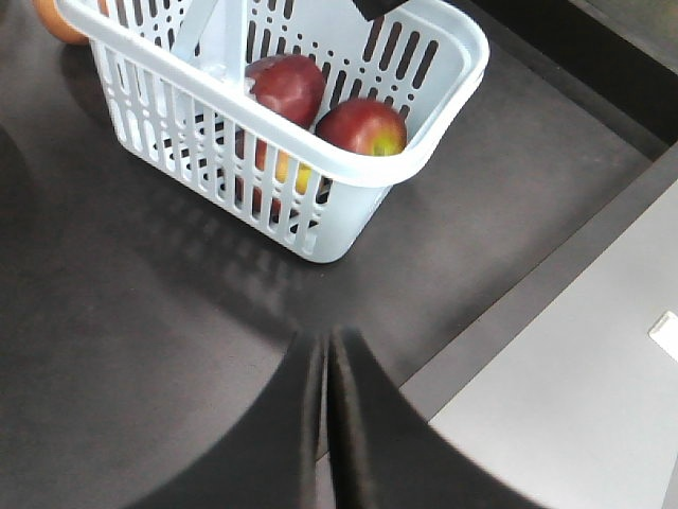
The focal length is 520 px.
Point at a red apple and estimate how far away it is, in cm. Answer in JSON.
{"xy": [363, 126], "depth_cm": 41.5}
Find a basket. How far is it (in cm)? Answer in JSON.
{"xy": [182, 113], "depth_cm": 37.0}
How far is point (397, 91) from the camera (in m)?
0.448
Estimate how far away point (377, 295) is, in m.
0.415
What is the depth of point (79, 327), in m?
0.353
